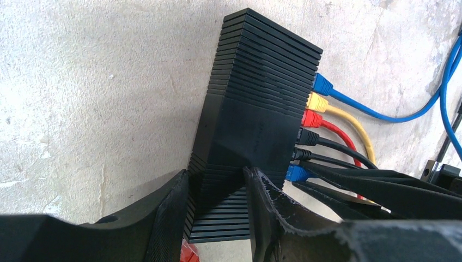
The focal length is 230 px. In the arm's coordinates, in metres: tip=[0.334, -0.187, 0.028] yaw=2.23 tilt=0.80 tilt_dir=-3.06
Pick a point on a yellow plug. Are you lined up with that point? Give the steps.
Yellow plug: at (316, 103)
Where the gripper would land if lowered straight down: (222, 171)
Gap right in the picture ≈ 0.082 m
Gap up in the picture ≈ 0.040 m
Picture right, in the arm's axes = (cos(yaw), sin(yaw)) = (cos(2.23), sin(2.23)) = (-0.612, 0.790)
Picture up, in the arm's axes = (-sin(yaw), cos(yaw)) = (-0.790, -0.612)
Move = gap right · picture right + gap up · picture up = 0.082 · (-0.612, 0.790) + 0.040 · (-0.790, -0.612) = (-0.082, 0.040) m
Target = tip + move = (0.334, -0.187) + (-0.082, 0.040) = (0.252, -0.147) m
Distance to move = √((-0.082)² + 0.040²) = 0.091 m
Lined up (within 0.02 m)? 0.091 ≥ 0.02, so no
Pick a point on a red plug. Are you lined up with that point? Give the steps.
Red plug: at (311, 119)
Where the gripper would land if lowered straight down: (222, 171)
Gap right in the picture ≈ 0.078 m
Gap up in the picture ≈ 0.028 m
Picture right, in the arm's axes = (cos(yaw), sin(yaw)) = (cos(2.23), sin(2.23)) = (-0.612, 0.790)
Picture up, in the arm's axes = (-sin(yaw), cos(yaw)) = (-0.790, -0.612)
Move = gap right · picture right + gap up · picture up = 0.078 · (-0.612, 0.790) + 0.028 · (-0.790, -0.612) = (-0.070, 0.044) m
Target = tip + move = (0.334, -0.187) + (-0.070, 0.044) = (0.264, -0.143) m
Distance to move = √((-0.070)² + 0.044²) = 0.083 m
Lined up (within 0.02 m)? 0.083 ≥ 0.02, so no
